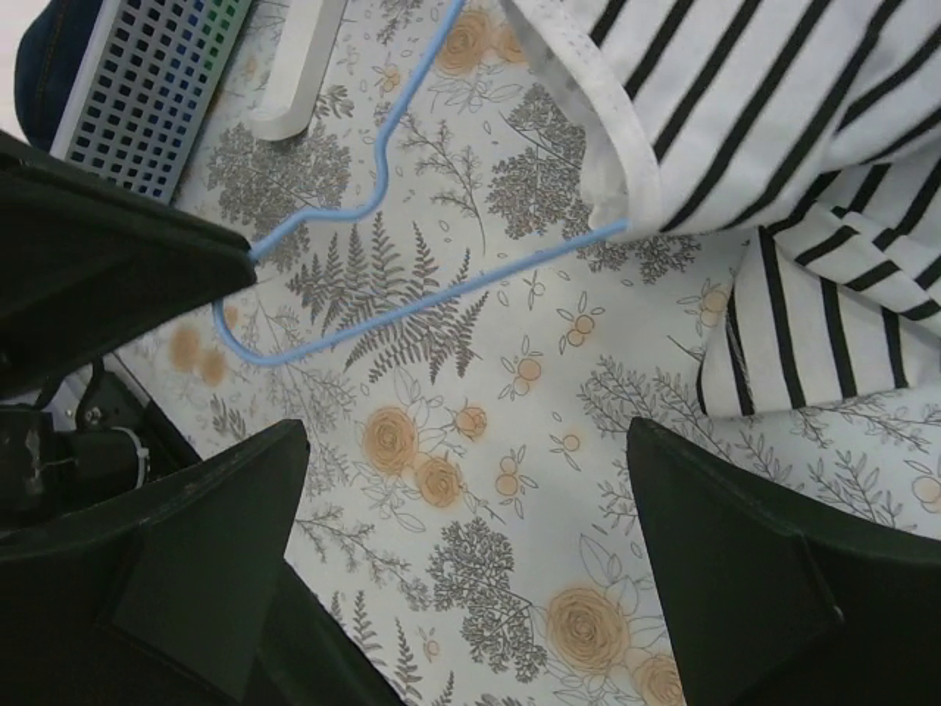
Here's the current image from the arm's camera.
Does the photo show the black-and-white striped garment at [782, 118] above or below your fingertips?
above
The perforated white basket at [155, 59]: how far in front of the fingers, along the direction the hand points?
32.1 cm
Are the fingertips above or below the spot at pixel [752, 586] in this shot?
above
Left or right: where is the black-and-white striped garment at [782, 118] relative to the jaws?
right
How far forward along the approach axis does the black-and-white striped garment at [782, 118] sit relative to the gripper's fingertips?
9.0 cm
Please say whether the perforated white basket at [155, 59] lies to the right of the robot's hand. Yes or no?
no
